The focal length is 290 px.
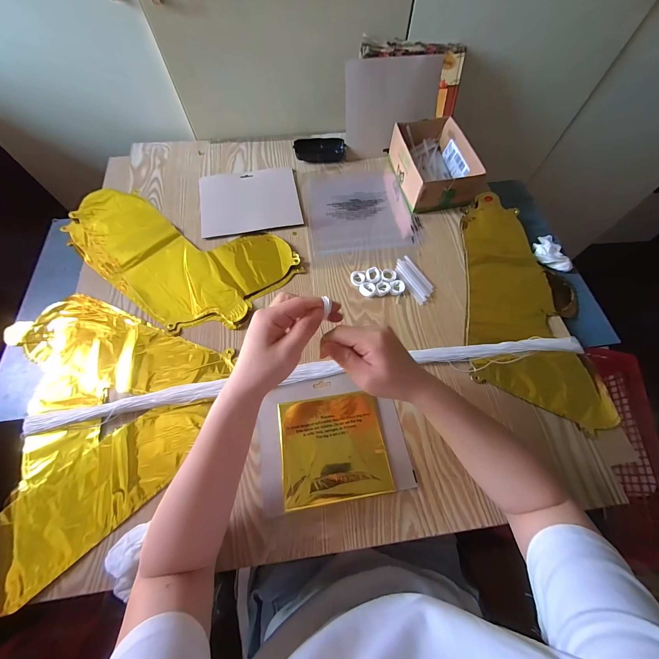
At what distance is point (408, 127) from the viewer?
0.603 meters

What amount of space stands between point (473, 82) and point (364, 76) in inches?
11.83

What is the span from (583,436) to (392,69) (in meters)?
0.718

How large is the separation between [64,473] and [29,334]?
0.837 ft

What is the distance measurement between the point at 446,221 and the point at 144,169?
654 millimetres

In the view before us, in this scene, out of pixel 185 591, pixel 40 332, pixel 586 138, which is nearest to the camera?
pixel 185 591

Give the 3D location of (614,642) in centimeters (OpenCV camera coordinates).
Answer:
(19.7, 21.7, 19.9)

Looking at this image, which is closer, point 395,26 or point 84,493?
point 84,493

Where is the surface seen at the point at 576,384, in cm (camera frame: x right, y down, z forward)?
(36.9, 8.2, 42.9)

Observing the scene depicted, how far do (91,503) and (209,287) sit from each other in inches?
13.13

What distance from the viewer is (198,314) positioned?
47.7 cm

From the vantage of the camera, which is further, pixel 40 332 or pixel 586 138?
pixel 586 138

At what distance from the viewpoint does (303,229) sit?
1.834 feet

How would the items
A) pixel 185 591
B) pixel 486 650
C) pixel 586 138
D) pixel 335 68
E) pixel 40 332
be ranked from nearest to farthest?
pixel 486 650, pixel 185 591, pixel 40 332, pixel 335 68, pixel 586 138

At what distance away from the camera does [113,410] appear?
0.392 m

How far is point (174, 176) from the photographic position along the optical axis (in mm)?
626

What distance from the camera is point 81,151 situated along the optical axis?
2.590ft

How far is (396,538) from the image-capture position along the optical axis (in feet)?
1.142

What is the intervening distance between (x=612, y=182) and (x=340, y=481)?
164.3 centimetres

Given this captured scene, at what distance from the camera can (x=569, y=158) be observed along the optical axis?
128.7 cm

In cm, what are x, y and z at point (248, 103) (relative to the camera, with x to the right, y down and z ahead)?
(-17.9, -49.7, 63.2)

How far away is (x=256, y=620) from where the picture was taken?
1.526 ft

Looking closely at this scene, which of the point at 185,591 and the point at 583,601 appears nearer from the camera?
the point at 583,601
